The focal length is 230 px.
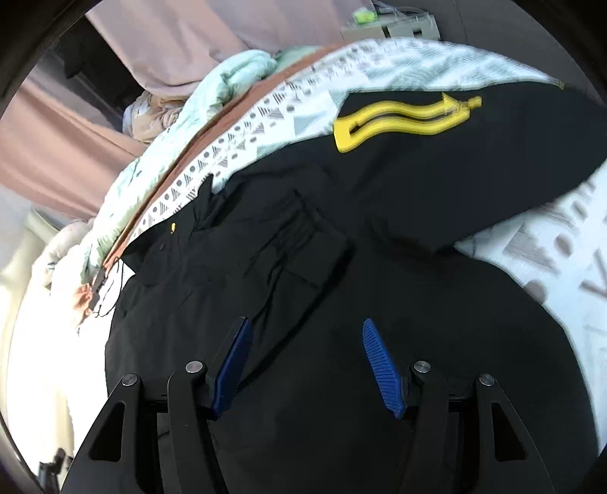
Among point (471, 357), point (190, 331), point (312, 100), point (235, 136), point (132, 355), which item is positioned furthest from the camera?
point (235, 136)

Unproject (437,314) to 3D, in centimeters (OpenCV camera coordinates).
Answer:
(7.7, 3.2, 12.0)

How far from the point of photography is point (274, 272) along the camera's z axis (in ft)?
0.65

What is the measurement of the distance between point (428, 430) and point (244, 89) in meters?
0.90

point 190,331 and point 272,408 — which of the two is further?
point 190,331

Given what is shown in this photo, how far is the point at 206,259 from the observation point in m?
0.26

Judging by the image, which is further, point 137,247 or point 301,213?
point 137,247

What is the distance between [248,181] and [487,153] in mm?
285

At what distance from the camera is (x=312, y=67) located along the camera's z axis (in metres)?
0.44

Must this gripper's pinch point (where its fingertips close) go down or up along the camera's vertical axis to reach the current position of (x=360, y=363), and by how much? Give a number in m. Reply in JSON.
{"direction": "down", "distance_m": 0.025}

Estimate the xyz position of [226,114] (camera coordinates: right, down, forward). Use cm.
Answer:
(-25.3, -45.7, 59.8)

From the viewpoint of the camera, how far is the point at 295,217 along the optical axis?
0.22m

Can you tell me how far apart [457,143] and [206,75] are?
1118mm

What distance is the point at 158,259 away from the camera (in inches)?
13.43

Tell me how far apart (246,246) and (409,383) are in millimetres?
205

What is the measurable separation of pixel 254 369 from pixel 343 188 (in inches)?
6.63

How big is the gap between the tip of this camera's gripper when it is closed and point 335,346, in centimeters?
2.8

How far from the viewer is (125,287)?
372mm

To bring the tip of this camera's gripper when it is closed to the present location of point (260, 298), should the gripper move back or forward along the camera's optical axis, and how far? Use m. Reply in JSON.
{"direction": "forward", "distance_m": 0.064}

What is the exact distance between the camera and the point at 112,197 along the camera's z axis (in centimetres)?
84.6

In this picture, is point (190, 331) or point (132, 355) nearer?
point (190, 331)

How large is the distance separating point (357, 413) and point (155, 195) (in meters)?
0.76

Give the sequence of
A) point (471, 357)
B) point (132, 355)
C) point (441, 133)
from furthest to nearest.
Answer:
point (132, 355) → point (441, 133) → point (471, 357)

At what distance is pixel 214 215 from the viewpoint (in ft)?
0.96

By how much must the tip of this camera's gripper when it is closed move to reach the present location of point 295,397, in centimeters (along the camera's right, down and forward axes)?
(-0.9, 5.4, 0.7)

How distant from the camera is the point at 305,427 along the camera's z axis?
0.12m

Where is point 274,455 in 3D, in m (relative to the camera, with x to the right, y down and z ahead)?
(-0.022, 0.134, 0.119)
